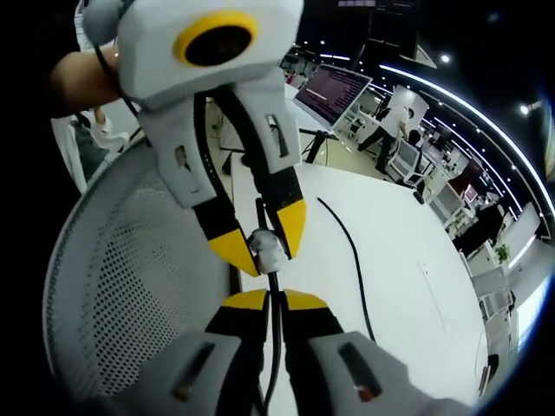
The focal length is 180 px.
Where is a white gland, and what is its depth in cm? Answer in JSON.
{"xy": [264, 244], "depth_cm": 11.9}
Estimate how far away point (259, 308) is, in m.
0.082
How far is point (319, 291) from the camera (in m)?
0.315
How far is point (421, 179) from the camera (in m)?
2.230
